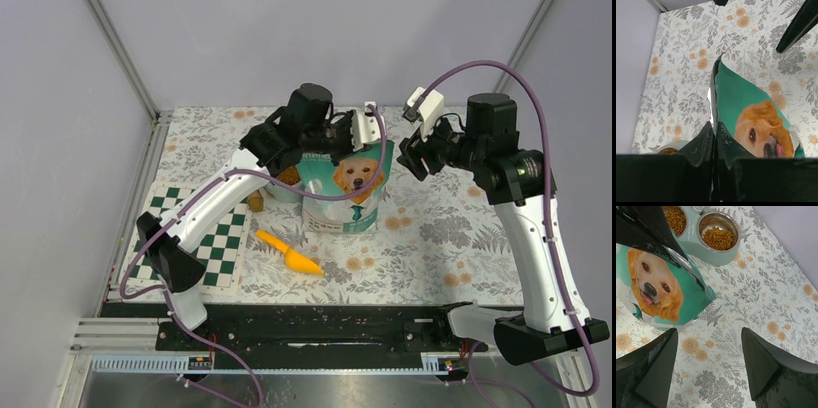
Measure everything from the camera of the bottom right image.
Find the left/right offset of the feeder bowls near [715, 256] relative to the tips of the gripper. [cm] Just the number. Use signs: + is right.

1.5

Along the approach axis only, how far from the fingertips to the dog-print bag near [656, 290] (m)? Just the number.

0.092

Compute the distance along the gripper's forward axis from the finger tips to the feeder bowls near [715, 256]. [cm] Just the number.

37.3

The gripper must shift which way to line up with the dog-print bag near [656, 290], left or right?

left

